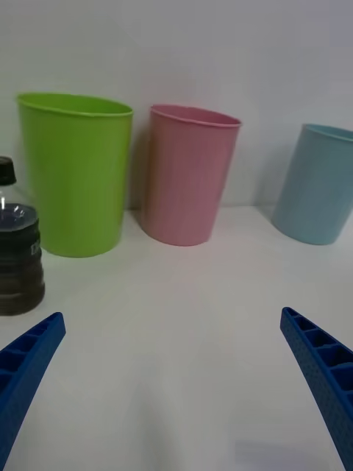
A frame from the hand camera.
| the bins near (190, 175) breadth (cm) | 15.2 |
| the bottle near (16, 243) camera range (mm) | 299 |
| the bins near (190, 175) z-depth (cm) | 47.6 |
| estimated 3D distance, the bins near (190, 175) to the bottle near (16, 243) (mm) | 281 |
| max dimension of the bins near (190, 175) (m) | 0.270 |
